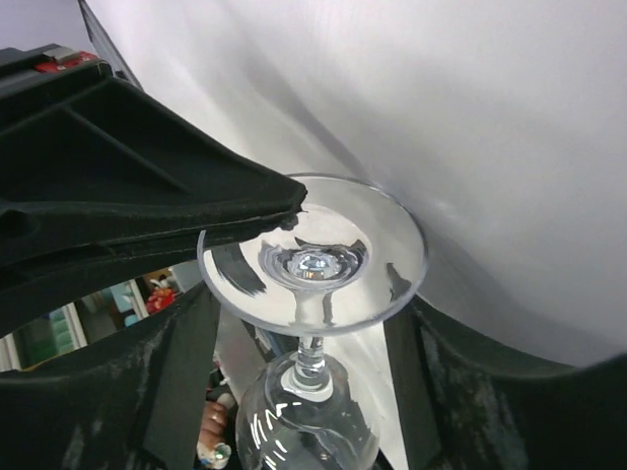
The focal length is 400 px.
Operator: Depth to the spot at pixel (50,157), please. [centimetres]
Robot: 12.2 cm
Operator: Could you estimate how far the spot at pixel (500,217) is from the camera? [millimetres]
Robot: 105 mm
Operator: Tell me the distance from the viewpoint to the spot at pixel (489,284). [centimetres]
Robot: 11.7 cm
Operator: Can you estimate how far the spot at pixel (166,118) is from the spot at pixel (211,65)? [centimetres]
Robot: 12.4 cm
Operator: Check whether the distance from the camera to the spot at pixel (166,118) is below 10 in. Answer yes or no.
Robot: yes
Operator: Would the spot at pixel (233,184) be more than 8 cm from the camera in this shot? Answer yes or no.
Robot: yes
